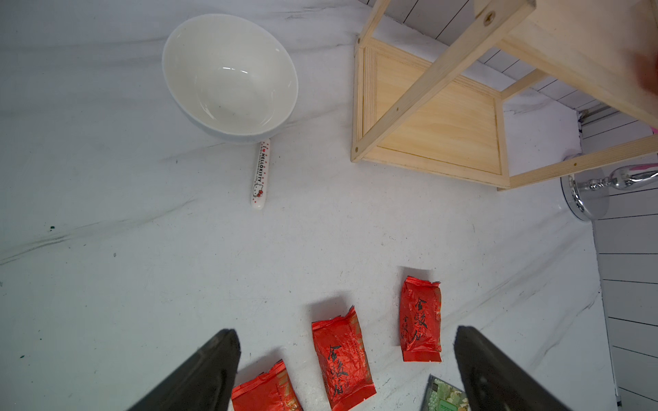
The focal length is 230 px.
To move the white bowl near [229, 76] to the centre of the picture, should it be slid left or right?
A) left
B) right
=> B
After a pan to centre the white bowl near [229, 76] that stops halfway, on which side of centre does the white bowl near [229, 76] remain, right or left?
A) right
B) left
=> B
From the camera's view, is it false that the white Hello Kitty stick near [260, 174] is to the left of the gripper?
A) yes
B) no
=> B
